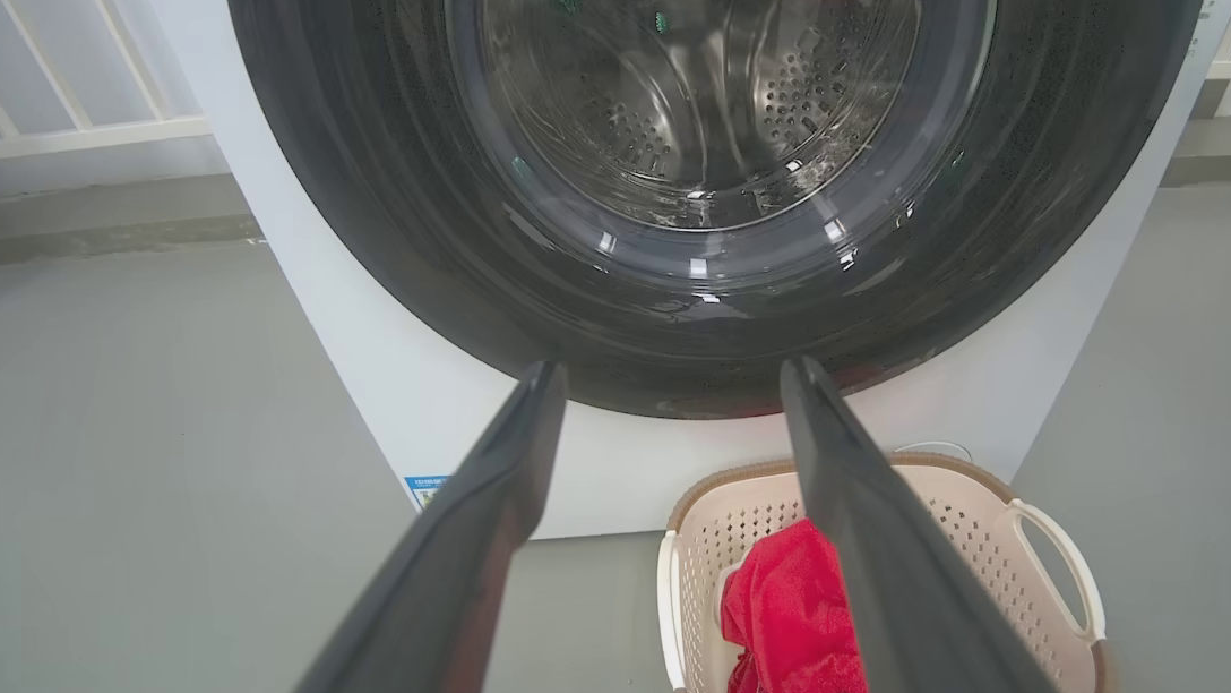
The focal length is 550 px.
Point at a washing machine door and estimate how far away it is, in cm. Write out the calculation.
Position in the image: (324, 174)
Edges: (285, 155), (1139, 155)
Size in pixels = 1139 - 285 = 854 px
Actual size ~ 48.6 cm
Depth = focal length * actual size / size in pixels = 550 * 48.6 / 854 = 31.3 cm
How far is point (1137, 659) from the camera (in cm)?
49.3
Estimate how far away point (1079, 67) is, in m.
0.29
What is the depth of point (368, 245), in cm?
33.5
